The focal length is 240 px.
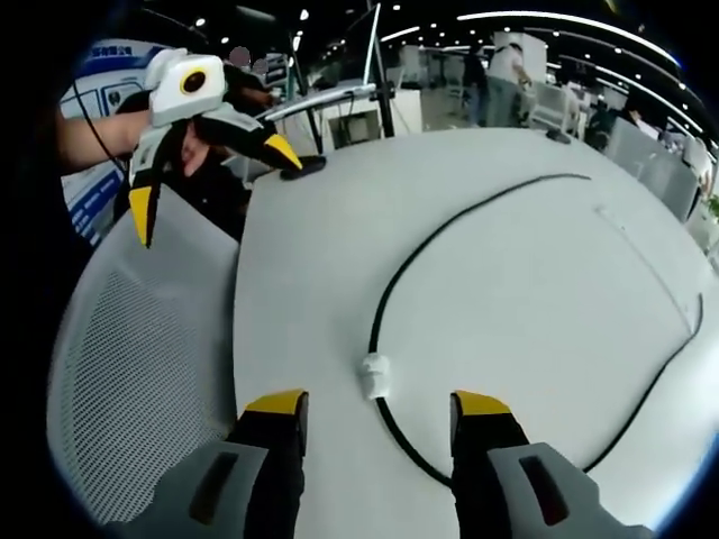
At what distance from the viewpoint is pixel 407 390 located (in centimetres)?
16.1

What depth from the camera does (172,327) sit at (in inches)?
7.08

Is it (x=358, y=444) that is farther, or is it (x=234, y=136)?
(x=234, y=136)

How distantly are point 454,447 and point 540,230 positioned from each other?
0.290 metres

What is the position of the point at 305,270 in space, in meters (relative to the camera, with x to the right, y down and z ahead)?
(-0.072, -0.010, 0.258)

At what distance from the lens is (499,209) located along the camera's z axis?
0.285 m

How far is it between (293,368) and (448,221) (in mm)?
232

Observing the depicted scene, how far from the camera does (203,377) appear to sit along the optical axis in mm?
180

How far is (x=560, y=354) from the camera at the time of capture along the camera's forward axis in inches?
5.89

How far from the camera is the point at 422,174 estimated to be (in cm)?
37.1

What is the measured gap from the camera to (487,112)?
258.6cm

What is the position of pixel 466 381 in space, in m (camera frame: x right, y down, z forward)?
(0.073, 0.077, 0.157)

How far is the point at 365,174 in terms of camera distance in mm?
395

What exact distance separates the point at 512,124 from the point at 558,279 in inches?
136.73

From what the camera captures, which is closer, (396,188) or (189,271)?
(189,271)

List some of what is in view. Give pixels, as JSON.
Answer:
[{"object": "cable gland", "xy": [376, 376]}]

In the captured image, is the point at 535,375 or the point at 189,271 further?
the point at 189,271

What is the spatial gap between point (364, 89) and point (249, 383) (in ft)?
1.939
